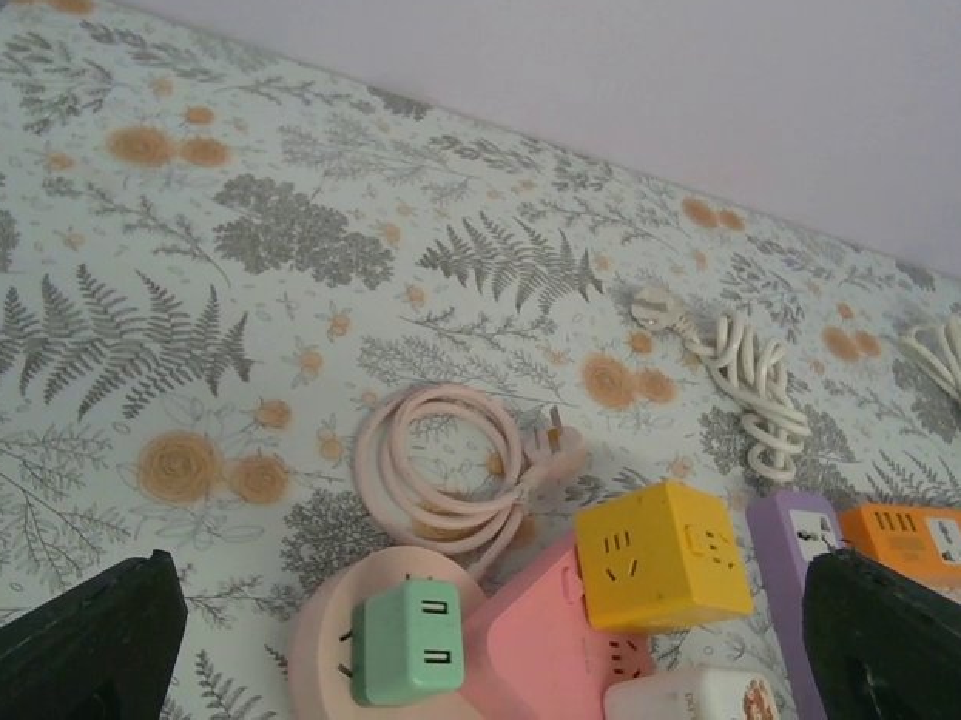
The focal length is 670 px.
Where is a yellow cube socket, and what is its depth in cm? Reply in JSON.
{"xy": [660, 554], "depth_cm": 30.9}
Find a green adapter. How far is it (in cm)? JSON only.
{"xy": [409, 640], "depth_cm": 24.6}
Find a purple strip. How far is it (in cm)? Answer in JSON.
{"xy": [792, 543], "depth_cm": 42.2}
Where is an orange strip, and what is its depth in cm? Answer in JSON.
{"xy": [954, 538], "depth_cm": 48.1}
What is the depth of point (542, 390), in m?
0.46
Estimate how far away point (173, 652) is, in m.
0.10
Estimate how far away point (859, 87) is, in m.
0.58
